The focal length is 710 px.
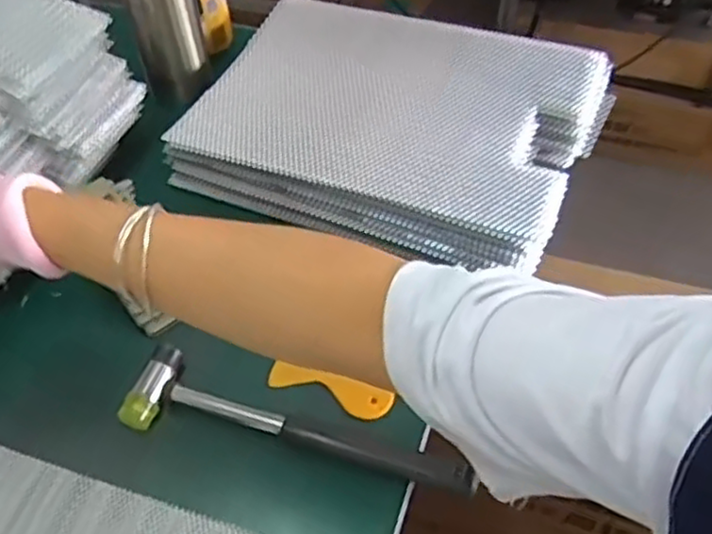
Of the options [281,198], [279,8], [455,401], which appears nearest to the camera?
[455,401]

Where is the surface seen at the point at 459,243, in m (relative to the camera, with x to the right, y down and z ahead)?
(0.080, -0.018, 0.562)

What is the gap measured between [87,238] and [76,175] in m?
0.278

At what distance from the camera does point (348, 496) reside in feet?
1.634

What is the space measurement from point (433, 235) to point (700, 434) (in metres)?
0.342

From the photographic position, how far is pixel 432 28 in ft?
2.379

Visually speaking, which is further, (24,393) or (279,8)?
(279,8)

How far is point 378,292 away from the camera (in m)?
0.364

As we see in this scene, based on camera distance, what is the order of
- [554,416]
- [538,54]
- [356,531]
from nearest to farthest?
[554,416]
[356,531]
[538,54]

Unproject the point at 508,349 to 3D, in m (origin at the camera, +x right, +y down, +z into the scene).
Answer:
(0.063, 0.034, 0.302)

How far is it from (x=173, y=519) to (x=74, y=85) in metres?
0.357

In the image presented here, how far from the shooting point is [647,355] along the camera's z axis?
0.262 meters

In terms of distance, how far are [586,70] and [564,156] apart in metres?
0.085

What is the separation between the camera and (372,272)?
14.48 inches

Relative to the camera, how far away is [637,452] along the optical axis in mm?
259

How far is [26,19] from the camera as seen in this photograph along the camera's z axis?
0.585m

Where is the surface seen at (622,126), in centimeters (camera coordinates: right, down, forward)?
(60.3, -31.9, 165.2)

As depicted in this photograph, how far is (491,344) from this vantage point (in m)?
0.308

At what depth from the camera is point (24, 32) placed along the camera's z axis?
581mm

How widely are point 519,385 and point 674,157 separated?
5.541 ft

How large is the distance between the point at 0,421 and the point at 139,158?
35.7 cm

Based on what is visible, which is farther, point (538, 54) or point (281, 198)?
point (538, 54)

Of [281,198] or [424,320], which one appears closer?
[424,320]
